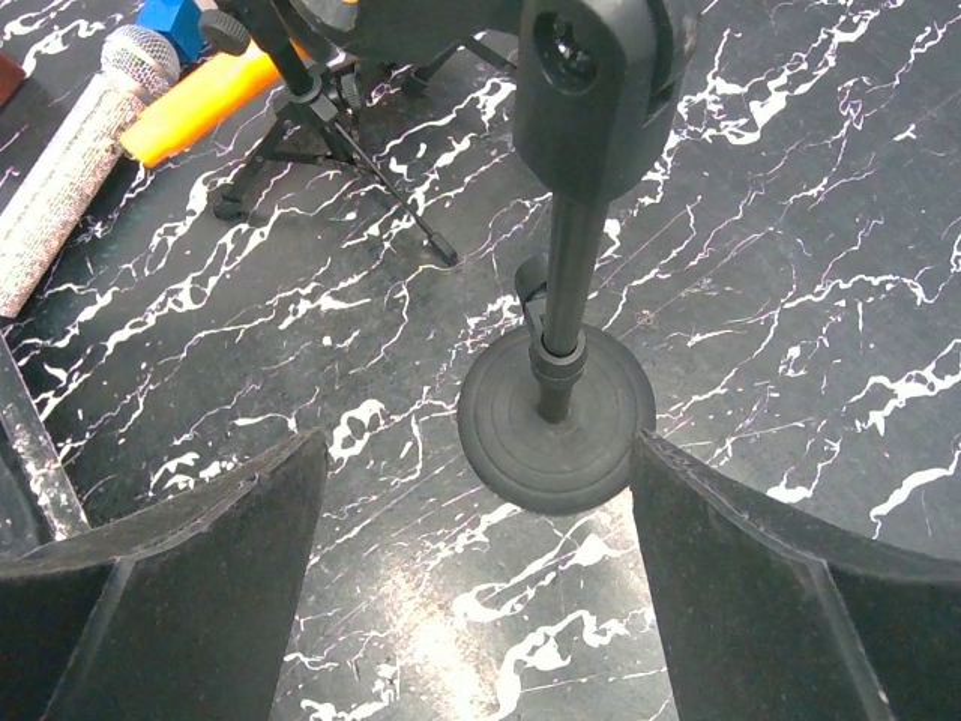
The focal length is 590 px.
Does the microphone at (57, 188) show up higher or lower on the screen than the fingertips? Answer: higher
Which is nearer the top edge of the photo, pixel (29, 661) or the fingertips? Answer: the fingertips
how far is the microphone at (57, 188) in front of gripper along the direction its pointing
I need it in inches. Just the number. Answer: 11.0
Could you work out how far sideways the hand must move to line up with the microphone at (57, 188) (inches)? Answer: 11.7 to the left
